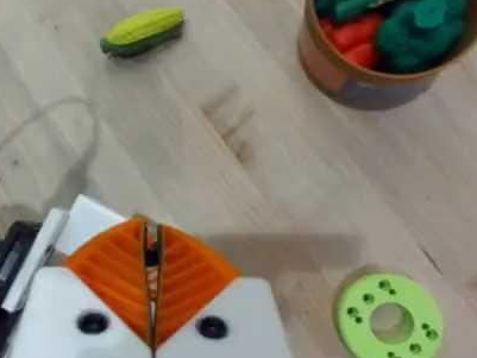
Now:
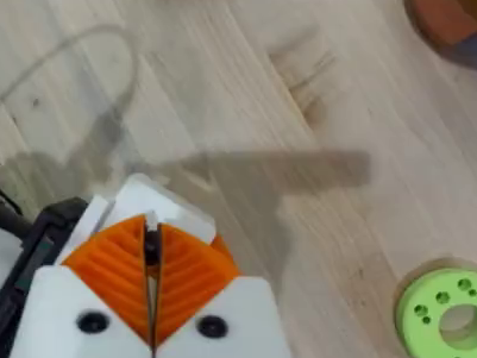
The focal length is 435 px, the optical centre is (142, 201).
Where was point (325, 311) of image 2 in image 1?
hidden
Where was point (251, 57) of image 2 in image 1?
[189, 114]
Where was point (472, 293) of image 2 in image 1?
[392, 292]
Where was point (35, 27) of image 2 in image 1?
[13, 103]
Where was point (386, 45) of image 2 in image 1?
[293, 97]
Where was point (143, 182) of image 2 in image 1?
[90, 200]
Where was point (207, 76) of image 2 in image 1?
[155, 131]
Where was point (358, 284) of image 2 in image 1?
[299, 295]
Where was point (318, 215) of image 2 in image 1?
[257, 238]
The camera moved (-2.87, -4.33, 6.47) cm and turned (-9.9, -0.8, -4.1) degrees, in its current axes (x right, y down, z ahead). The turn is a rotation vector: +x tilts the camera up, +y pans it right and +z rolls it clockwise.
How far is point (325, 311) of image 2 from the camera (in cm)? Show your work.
Match in image 1: hidden, so can't triangulate
Depth ~ 38.3 cm
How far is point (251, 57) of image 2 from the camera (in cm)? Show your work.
Match in image 1: (189, 114)
Lens distortion: small
With the camera's turn undone = (189, 114) rotated by (9.9, 0.8, 4.1) degrees = (207, 36)
Parallax in x = 207 - 251 = -44 px
Pixels from centre = 207 - 142 = 65 px
Depth = (focal length * move right - pixels from centre * move ahead) / parallax = (435 * (-2.87) - 65 * 6.47) / (-44) = (-1248.45 - 420.55) / (-44) = -1669 / (-44) = 37.9 cm
